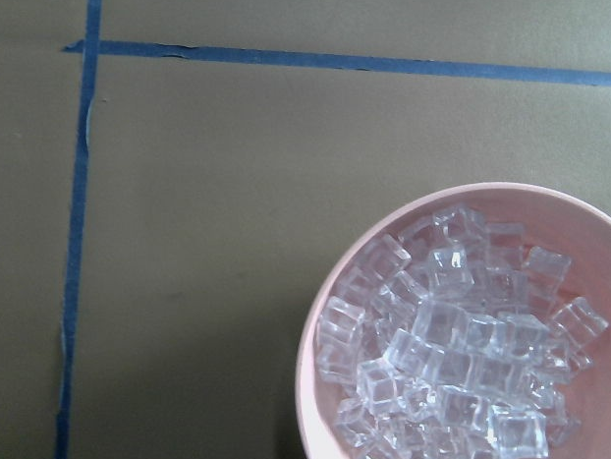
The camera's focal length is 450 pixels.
Pixel x=416, y=44 has a depth from the camera of 32.9 cm.
Pixel x=175, y=413 has a depth from the camera of 31.7 cm.
Pixel x=132, y=306 has a depth from the camera of 31.7 cm.
Pixel x=418, y=20 has a depth from the camera of 32.9 cm.
Pixel x=280, y=62 has a depth from the camera of 32.4 cm.
Pixel x=117, y=107 has a depth from the camera of 31.8 cm.
The distance from the camera to pixel x=352, y=178 comes out to 32.6 cm.
